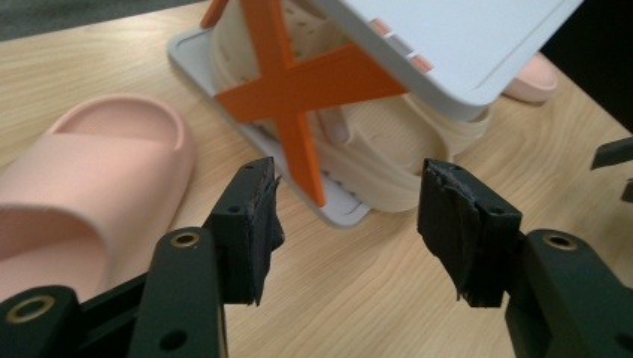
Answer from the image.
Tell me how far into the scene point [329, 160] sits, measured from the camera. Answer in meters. 0.275 m
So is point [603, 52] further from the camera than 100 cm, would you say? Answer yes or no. no
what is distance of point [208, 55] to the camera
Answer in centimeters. 32.9 cm
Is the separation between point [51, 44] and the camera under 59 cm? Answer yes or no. yes
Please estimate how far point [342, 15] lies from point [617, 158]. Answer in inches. 11.5 in
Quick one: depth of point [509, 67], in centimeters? 16.5 cm
